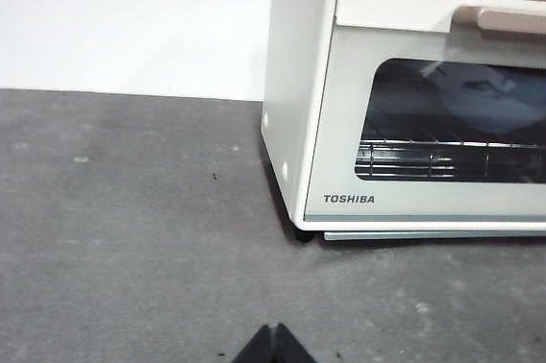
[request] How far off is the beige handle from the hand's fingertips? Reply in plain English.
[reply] approx 23.0 cm
